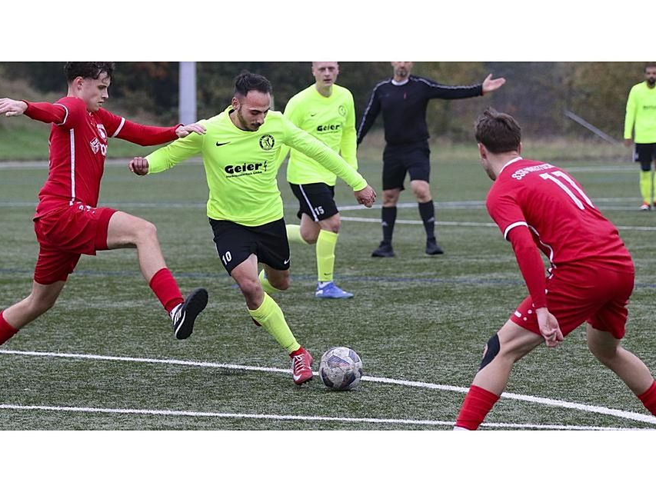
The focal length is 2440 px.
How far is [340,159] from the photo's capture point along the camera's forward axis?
14735 millimetres

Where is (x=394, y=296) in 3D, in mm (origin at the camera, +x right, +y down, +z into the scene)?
(557, 420, 20331)

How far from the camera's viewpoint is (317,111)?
2123 centimetres

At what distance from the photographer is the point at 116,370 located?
565 inches

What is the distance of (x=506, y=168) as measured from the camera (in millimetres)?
10480

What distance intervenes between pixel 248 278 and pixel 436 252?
41.4ft

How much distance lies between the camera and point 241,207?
1459 cm

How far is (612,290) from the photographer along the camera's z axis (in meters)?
10.3

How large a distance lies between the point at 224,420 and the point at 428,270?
12.1 metres

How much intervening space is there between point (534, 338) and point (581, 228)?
20.0 inches

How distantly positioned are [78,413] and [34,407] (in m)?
0.40

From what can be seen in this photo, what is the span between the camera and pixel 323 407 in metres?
12.2

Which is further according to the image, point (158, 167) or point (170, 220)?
point (170, 220)

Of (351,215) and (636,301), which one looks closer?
(636,301)

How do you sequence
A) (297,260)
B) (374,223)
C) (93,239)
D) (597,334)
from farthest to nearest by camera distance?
(374,223)
(297,260)
(93,239)
(597,334)

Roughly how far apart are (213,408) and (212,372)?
2050 millimetres

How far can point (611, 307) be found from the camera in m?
10.6

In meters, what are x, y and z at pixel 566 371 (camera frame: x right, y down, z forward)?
(1.36, 0.72, 13.92)

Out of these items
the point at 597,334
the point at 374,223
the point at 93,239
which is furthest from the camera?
the point at 374,223

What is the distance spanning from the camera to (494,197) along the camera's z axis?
33.7ft

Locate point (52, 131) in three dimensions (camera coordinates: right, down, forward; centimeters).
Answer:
(-153, -64, 1359)

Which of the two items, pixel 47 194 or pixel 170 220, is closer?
pixel 47 194

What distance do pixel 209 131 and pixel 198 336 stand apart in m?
2.76
